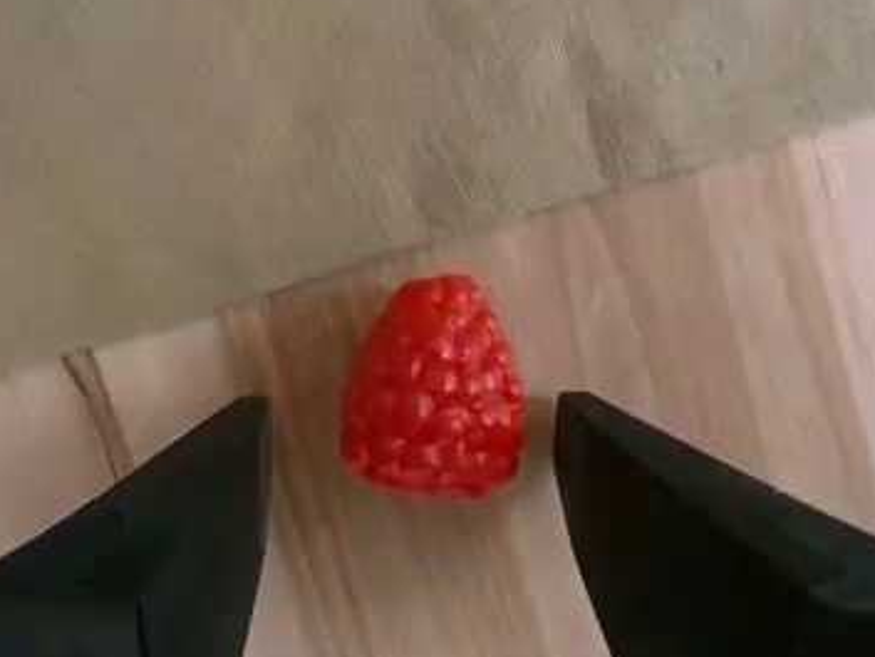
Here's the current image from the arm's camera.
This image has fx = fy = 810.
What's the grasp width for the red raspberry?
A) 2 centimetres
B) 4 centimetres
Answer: A
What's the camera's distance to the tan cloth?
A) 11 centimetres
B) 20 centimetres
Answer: A
